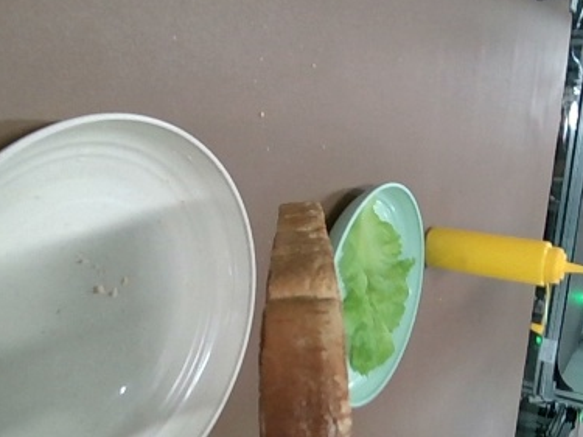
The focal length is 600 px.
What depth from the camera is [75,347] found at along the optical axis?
0.289 m

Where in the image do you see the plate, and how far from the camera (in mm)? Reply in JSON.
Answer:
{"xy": [33, 333], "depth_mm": 271}

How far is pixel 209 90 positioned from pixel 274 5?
0.274 ft

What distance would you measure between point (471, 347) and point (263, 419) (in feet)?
2.931

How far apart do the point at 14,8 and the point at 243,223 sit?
15.7cm

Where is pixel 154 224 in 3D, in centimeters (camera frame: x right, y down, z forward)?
(-7.0, 0.4, 32.1)

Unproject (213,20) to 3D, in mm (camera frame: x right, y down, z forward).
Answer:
(-43, -111, 350)

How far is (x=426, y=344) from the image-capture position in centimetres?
74.6

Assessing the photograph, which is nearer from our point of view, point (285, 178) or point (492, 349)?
point (285, 178)

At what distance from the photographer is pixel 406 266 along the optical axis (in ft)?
1.847

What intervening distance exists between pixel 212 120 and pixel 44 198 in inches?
4.78

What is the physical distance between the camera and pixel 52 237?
0.272 metres

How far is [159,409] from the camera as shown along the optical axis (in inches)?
13.26

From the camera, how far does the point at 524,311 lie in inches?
51.63

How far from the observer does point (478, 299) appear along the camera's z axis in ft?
3.075

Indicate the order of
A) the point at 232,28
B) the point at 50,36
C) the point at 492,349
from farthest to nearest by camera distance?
1. the point at 492,349
2. the point at 232,28
3. the point at 50,36

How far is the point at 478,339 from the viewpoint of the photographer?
0.976 meters

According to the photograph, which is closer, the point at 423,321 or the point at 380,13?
the point at 380,13
